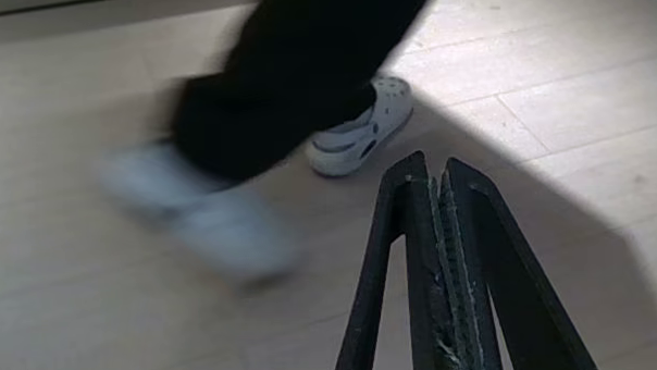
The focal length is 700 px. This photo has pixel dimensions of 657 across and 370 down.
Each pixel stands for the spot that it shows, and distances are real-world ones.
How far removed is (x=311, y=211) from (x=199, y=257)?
0.185m

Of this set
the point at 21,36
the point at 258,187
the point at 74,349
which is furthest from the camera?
the point at 21,36

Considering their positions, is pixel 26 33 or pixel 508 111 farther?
pixel 26 33

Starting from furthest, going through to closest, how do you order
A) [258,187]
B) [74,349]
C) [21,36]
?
[21,36], [258,187], [74,349]

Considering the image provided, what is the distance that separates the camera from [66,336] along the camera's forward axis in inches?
36.80

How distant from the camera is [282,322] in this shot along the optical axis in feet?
3.081

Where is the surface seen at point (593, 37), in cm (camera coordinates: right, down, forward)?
(57.7, -32.1, 149.6)

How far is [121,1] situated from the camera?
1.631 m

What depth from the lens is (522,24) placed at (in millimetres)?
1543

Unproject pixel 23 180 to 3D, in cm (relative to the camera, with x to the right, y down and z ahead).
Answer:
(-48.8, -0.7, 117.4)

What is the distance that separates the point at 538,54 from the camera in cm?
144.4

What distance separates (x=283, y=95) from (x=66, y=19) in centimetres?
98.9

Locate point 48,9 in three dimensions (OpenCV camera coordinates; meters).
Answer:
(-0.610, -0.385, 1.605)

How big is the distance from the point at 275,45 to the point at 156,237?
443 mm

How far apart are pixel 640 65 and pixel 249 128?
965 millimetres

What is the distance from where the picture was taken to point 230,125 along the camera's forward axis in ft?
2.623

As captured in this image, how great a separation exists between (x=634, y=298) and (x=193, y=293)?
23.98 inches

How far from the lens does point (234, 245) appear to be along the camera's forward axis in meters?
0.941

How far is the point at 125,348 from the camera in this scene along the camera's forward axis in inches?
36.08

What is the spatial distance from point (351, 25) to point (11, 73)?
3.064 ft

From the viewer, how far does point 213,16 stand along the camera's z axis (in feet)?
5.173

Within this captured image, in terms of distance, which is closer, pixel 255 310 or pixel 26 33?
pixel 255 310
